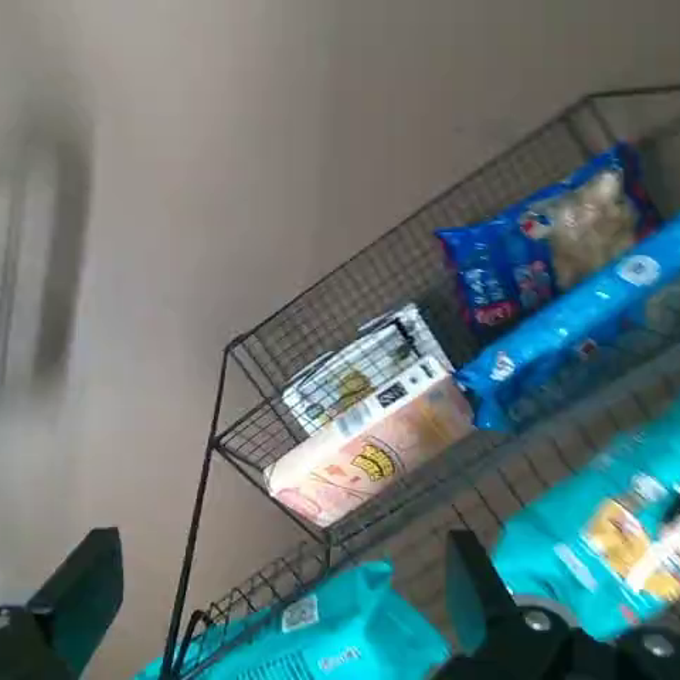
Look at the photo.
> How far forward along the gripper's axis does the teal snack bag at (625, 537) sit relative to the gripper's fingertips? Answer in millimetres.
40mm or so.
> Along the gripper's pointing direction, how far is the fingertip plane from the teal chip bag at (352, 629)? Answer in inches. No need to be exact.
Around 2in to go.
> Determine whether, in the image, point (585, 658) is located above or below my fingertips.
Point (585, 658) appears below the fingertips in the image.
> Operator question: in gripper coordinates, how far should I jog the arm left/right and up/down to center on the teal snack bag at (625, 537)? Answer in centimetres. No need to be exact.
The sideways and vertical offset from the gripper's axis to the teal snack bag at (625, 537) is 12cm to the right and 2cm down.
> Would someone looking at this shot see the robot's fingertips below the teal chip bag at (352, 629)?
No.
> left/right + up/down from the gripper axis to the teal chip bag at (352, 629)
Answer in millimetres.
Aligning the claw with the teal chip bag at (352, 629) in gripper coordinates takes 22mm to the right and 64mm down.
